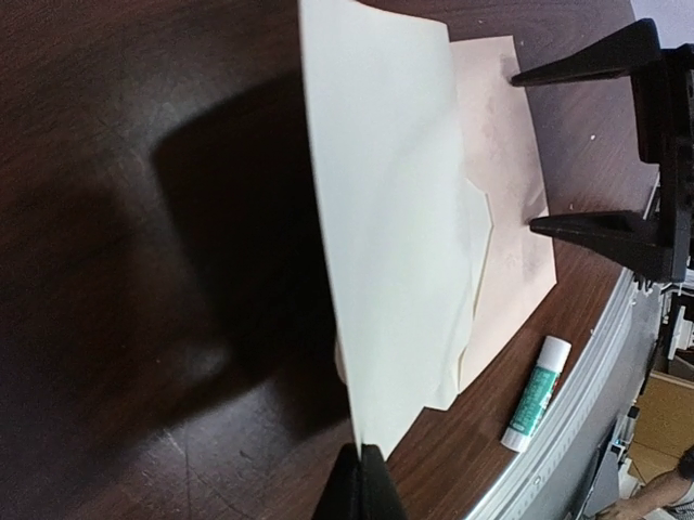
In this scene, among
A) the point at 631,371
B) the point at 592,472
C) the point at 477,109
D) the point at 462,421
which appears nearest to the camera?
the point at 477,109

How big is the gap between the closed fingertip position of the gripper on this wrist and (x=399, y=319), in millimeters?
52

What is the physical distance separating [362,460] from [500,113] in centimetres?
16.6

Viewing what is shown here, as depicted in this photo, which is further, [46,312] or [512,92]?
[512,92]

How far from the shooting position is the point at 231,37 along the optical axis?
0.287ft

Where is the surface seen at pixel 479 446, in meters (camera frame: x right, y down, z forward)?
(0.080, 0.114, 0.209)

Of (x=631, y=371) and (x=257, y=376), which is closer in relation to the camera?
(x=257, y=376)

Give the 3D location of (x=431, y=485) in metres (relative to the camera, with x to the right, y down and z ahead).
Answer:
(0.044, 0.126, 0.186)

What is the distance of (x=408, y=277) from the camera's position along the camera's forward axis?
12.9cm

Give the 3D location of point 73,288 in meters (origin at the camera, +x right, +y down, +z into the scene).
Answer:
(-0.074, 0.005, 0.076)

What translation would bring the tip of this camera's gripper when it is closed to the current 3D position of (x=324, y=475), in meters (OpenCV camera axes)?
(-0.014, 0.032, 0.043)

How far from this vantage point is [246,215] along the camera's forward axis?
0.334 feet

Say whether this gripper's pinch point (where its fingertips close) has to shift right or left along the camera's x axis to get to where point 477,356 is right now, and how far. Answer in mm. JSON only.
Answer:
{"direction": "right", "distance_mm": 63}

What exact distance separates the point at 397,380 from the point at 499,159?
11.7 cm

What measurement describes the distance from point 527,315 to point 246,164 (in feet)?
0.614

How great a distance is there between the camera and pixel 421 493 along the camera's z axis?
0.182m

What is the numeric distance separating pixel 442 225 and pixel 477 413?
12.1 centimetres

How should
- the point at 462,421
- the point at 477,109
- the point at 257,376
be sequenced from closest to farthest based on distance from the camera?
1. the point at 257,376
2. the point at 477,109
3. the point at 462,421

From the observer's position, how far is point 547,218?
0.181 meters

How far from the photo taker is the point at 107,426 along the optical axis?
3.34 inches

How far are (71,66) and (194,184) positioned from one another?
0.050 meters

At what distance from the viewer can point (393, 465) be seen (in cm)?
16.1

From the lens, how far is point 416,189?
0.128m

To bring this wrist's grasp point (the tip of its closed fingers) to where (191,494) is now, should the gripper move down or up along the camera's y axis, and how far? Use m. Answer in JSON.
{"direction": "down", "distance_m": 0.026}

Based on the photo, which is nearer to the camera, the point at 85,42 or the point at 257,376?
the point at 85,42

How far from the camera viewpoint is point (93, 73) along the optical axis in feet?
0.224

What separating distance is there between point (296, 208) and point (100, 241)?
0.193 feet
